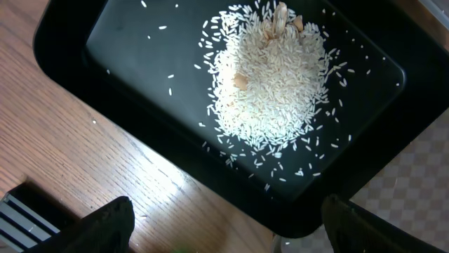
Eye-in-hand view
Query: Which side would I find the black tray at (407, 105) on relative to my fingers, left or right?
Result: right
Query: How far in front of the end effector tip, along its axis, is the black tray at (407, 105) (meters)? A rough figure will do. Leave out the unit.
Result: 0.11
